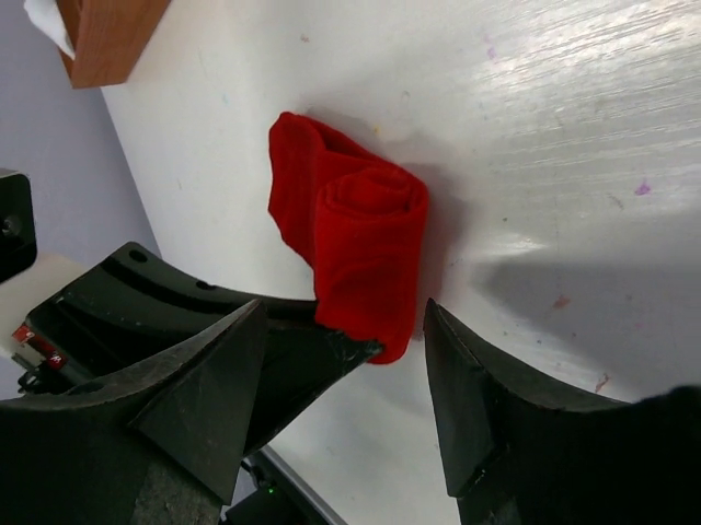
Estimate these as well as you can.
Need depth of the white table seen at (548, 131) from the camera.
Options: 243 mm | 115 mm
115 mm
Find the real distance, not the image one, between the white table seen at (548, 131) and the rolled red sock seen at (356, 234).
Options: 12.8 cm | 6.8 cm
6.8 cm
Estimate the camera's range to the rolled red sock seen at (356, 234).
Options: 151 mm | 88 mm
151 mm
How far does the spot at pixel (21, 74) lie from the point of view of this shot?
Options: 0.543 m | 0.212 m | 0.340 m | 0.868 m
0.543 m
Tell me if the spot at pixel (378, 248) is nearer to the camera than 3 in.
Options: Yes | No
No
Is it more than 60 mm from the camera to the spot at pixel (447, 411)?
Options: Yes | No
Yes
